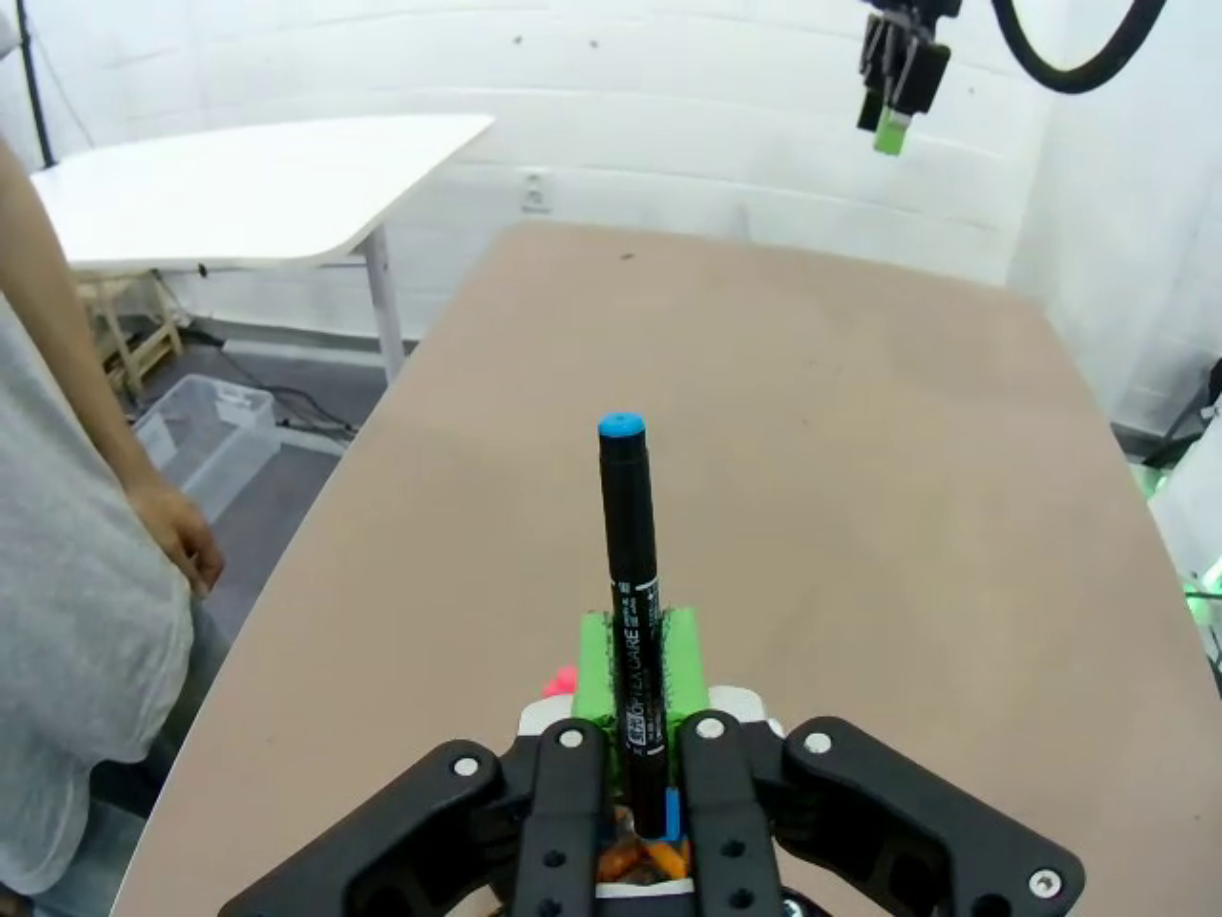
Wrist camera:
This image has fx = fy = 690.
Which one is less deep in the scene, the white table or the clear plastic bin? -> The white table.
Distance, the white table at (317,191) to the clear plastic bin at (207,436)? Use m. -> 1.138 m.
